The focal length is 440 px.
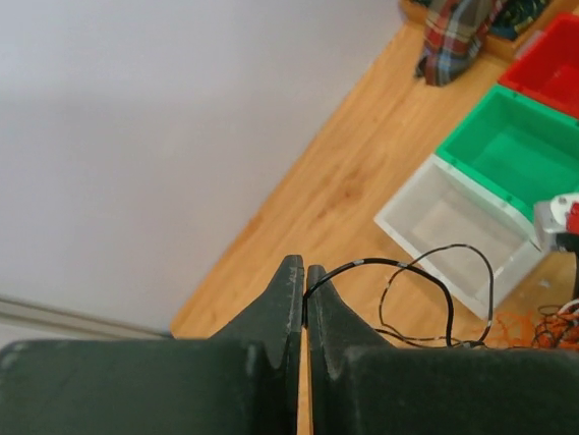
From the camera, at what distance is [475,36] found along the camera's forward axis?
62.1cm

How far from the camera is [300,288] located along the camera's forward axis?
11.4 cm

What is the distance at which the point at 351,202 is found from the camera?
2.392 feet

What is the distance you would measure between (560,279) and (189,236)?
587 mm

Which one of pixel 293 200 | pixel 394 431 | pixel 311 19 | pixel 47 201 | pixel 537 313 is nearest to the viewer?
pixel 394 431

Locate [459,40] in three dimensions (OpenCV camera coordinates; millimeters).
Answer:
(252, -262, 636)

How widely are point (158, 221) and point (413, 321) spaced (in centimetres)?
44.5

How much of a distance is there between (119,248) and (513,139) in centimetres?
63.3

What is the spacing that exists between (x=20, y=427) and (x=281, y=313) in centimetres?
6.7

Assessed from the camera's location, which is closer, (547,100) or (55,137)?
(547,100)

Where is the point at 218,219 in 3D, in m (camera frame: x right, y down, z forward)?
(-0.131, 0.004, 0.821)

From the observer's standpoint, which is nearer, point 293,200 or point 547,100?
point 547,100

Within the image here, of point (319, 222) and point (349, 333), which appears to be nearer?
point (349, 333)

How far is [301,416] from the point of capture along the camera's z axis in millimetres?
86

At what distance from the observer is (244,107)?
0.73 m

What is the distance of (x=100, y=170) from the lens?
0.66 meters

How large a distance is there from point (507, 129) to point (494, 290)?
243 millimetres

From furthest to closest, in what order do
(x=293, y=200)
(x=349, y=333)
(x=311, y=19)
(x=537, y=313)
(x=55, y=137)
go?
(x=293, y=200)
(x=311, y=19)
(x=55, y=137)
(x=537, y=313)
(x=349, y=333)

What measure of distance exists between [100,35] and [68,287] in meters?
0.40

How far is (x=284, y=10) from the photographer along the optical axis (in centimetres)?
67.9

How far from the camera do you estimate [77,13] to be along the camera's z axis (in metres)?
0.54

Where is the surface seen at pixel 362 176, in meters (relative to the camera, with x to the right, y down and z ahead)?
(0.123, -0.068, 0.735)

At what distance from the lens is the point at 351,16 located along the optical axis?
747 mm
